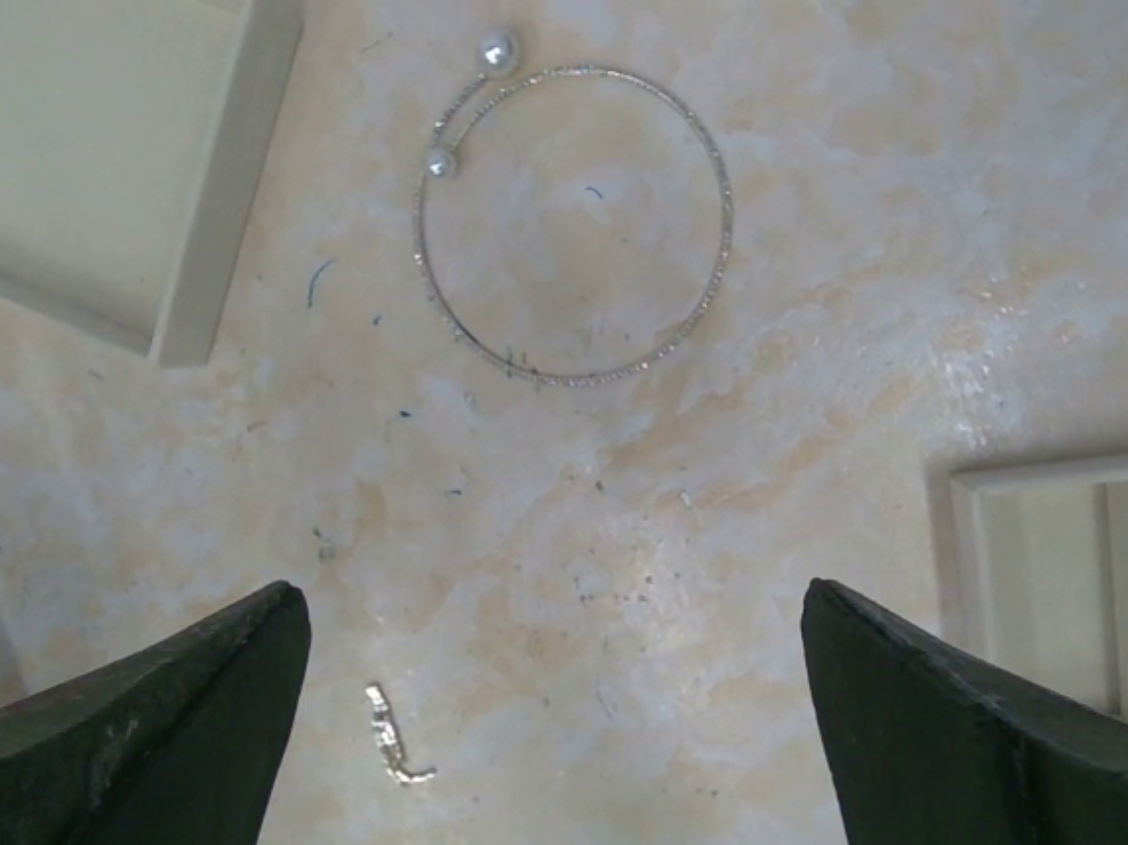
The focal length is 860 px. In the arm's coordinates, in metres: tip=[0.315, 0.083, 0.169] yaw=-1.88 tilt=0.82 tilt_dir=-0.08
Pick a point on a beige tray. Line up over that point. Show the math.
Beige tray: pixel (24, 139)
Going straight down, the gripper lands at: (663, 505)
Error right in the picture ≈ -0.251 m
Error up in the picture ≈ 0.137 m
Picture right, in the arm's axes = (cos(yaw), sin(yaw)) = (cos(-1.88), sin(-1.88)) = (-0.304, -0.953)
Picture up, in the arm's axes = (-sin(yaw), cos(yaw)) = (0.953, -0.304)
Move = error right × picture right + error up × picture up = -0.251 × (-0.304, -0.953) + 0.137 × (0.953, -0.304) = (0.207, 0.198) m
Target = tip + move = (0.315, 0.083) + (0.207, 0.198) = (0.522, 0.281) m
Distance to move = √(0.207² + 0.198²) = 0.286 m
Lined up before moving (within 0.02 m)? 0.286 ≥ 0.02, so no
